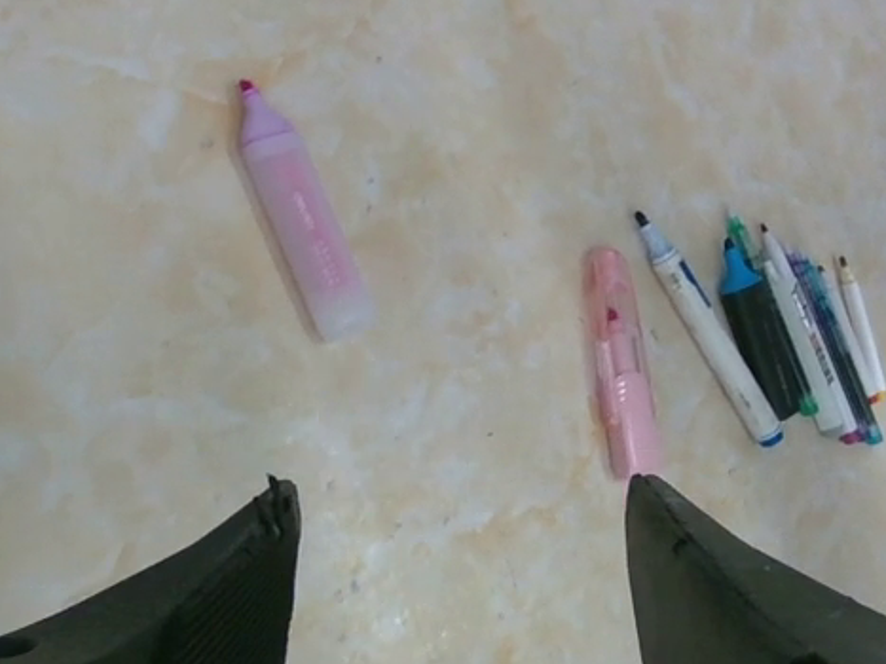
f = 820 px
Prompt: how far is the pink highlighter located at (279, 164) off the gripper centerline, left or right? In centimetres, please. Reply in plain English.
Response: Centering the tool tip on the pink highlighter located at (279, 164) calls for a sideways translation of 7 cm left.

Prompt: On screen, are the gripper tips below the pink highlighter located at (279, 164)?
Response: Yes.

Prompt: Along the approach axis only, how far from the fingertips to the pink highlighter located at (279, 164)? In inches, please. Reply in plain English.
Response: For the fingertips to be even with the pink highlighter located at (279, 164), the arm must advance 7 in.

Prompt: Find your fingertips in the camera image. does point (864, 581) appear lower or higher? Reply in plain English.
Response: In the camera image, point (864, 581) appears lower than the fingertips.

